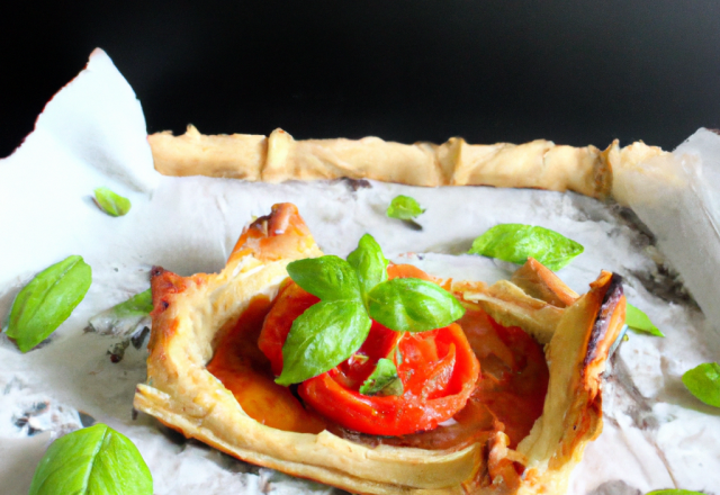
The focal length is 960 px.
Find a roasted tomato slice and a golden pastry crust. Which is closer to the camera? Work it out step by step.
Roasted tomato slice: pixel (413, 359), depth ≈ 28.0 cm
Golden pastry crust: pixel (396, 162), depth ≈ 40.5 cm
Depths: 28.0 < 40.5
Closer to the camera: roasted tomato slice
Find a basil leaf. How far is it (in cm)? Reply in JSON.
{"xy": [527, 245], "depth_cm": 37.0}
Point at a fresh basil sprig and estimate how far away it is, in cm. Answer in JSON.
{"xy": [352, 308], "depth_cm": 27.0}
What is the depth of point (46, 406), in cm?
29.0
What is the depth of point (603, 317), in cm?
26.9
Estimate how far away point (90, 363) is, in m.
0.312
